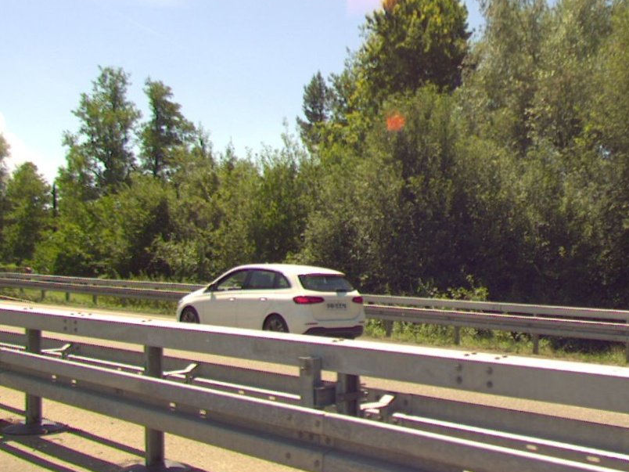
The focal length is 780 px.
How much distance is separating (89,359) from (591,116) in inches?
711

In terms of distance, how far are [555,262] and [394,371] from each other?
1254 cm

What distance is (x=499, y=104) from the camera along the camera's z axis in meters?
30.1

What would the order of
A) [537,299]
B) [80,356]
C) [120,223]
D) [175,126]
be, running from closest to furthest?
[80,356], [537,299], [120,223], [175,126]

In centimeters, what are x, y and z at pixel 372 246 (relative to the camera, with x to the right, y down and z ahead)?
(183, 33, 2377)

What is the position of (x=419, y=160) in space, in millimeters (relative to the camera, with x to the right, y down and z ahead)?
(3294, -2245, 23919)

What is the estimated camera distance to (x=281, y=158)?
28.1 meters

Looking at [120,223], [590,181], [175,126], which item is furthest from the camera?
[175,126]

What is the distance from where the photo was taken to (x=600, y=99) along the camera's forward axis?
24.1m

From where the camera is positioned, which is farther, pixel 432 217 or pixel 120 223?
pixel 120 223

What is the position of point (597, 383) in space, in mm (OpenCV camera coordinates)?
(4220, 2150, 11193)

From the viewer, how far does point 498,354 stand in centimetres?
1517

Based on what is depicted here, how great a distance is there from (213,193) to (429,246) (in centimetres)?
1145

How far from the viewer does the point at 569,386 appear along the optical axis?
36.5 feet

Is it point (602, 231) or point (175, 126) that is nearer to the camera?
point (602, 231)

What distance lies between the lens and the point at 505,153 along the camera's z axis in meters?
27.0

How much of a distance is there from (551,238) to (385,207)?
18.1 feet

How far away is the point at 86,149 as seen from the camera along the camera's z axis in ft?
218

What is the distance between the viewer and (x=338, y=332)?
12.8 metres

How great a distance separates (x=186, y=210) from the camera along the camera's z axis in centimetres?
3226

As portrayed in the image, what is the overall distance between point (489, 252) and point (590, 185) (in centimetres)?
346

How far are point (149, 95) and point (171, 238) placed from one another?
125 ft

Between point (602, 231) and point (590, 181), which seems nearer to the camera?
point (602, 231)
